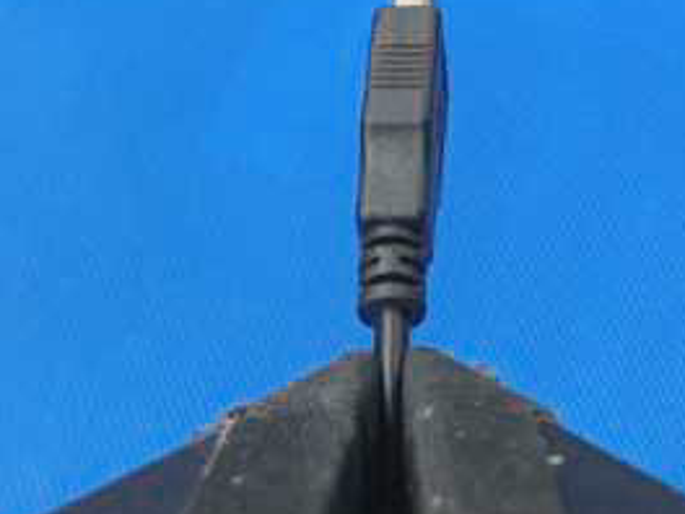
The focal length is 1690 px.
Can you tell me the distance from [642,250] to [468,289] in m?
0.032

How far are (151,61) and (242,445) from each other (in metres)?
0.199

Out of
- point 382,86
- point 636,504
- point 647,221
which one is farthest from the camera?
point 647,221

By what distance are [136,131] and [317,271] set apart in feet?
0.140

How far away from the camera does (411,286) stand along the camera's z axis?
0.521 ft

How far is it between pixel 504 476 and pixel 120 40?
218 mm

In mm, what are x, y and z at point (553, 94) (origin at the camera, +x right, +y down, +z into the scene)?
(38, -29, 306)

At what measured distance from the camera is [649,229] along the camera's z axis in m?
0.292

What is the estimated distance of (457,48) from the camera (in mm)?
311

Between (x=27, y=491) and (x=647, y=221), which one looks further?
(x=647, y=221)

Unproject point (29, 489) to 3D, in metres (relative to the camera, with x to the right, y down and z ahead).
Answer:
(-0.049, 0.036, 0.265)

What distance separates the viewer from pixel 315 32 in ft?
1.024

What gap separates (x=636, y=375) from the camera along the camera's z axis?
27.8cm

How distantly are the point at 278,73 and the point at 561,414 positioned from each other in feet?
0.270

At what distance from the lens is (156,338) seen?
0.279 meters

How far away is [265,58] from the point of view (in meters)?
0.309

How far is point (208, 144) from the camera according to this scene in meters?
0.299

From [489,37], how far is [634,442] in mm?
84

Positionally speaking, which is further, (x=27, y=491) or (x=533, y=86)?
(x=533, y=86)

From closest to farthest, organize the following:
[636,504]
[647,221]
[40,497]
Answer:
[636,504] → [40,497] → [647,221]

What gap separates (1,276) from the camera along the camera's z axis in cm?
28.5

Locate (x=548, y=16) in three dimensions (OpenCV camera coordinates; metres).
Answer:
(0.038, -0.045, 0.315)

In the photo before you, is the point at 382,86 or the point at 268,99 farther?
the point at 268,99
